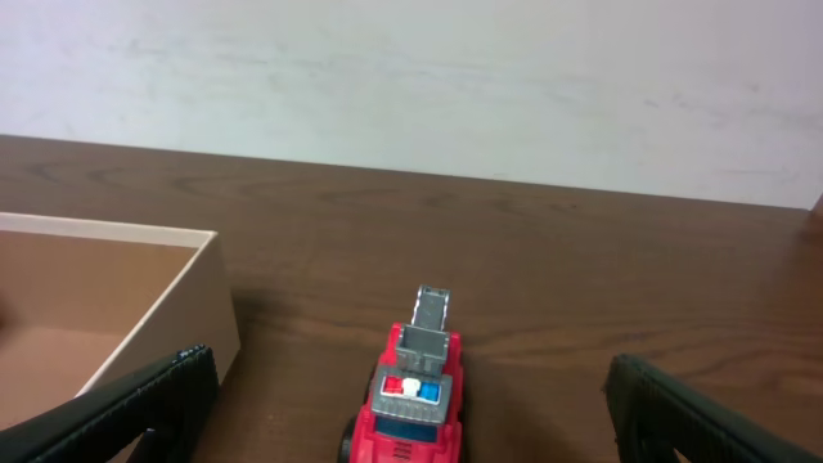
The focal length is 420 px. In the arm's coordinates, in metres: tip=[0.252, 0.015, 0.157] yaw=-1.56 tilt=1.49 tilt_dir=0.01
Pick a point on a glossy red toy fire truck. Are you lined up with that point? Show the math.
Glossy red toy fire truck: at (404, 428)
Where the gripper would land, going straight down: below the picture
Gap right in the picture ≈ 0.000 m
Gap up in the picture ≈ 0.069 m
Picture right, in the arm's axes = (cos(yaw), sin(yaw)) = (cos(-1.56), sin(-1.56)) = (0.011, -1.000)
Picture up, in the arm's axes = (-sin(yaw), cos(yaw)) = (1.000, 0.011)
Move = gap right × picture right + gap up × picture up = 0.000 × (0.011, -1.000) + 0.069 × (1.000, 0.011) = (0.069, 0.001) m
New position = tip + move = (0.252, 0.015) + (0.069, 0.001) = (0.321, 0.016) m
Length of the move = √(0.069² + 0.001²) = 0.069 m
Lined up (within 0.02 m)? 0.069 ≥ 0.02, so no
